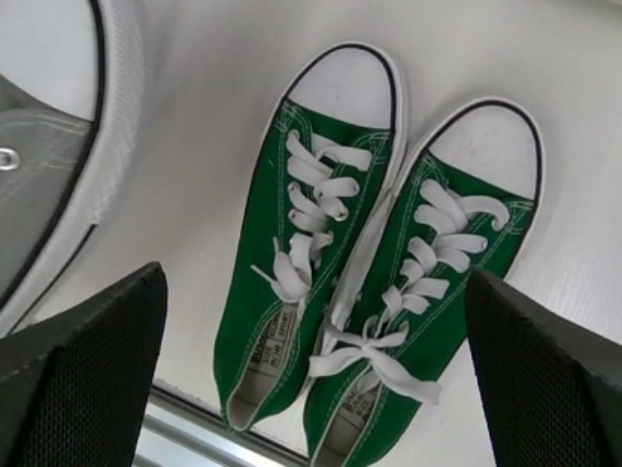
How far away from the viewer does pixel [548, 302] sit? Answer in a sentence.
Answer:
In this image, the depth of pixel [548, 302] is roughly 38.6 cm.
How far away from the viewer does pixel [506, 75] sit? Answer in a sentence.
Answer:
In this image, the depth of pixel [506, 75] is roughly 39.0 cm.
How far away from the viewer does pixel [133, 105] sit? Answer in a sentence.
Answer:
In this image, the depth of pixel [133, 105] is roughly 21.8 cm.
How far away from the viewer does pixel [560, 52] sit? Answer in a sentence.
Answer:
In this image, the depth of pixel [560, 52] is roughly 38.4 cm.
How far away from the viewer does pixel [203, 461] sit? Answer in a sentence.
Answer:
In this image, the depth of pixel [203, 461] is roughly 42.7 cm.
